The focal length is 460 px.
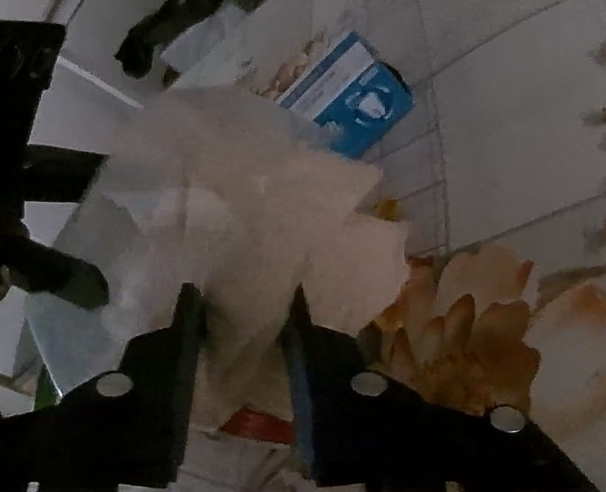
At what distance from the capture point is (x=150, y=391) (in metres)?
0.080

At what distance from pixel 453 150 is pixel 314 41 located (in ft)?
0.595

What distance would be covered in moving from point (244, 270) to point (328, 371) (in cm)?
4.2

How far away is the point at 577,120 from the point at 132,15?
1.693m

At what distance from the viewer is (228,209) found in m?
0.127

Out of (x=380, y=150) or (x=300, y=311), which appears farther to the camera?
(x=380, y=150)

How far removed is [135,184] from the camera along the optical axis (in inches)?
5.41

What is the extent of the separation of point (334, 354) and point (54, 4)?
1.062 meters

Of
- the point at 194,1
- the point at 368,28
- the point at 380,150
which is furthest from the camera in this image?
the point at 194,1

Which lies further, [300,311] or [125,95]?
[125,95]

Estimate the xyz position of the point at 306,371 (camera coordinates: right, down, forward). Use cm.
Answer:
(0.1, 2.6, 9.2)

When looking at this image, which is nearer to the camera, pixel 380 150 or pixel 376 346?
pixel 376 346

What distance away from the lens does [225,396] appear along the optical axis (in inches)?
4.82

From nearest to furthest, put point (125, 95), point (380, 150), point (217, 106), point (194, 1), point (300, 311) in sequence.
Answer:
point (300, 311)
point (217, 106)
point (380, 150)
point (194, 1)
point (125, 95)

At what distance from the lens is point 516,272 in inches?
5.53

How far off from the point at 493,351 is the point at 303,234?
2.87 inches

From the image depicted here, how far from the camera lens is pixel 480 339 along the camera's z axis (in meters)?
0.141

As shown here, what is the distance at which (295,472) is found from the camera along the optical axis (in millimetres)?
178

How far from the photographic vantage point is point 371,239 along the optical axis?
0.131 m

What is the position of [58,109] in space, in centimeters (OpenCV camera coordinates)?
(-89.9, -49.5, 145.9)

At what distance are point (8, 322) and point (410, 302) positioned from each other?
66.35 inches

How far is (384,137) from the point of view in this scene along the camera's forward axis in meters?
0.217

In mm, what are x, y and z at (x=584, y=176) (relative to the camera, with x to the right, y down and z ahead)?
(95, -20, 132)
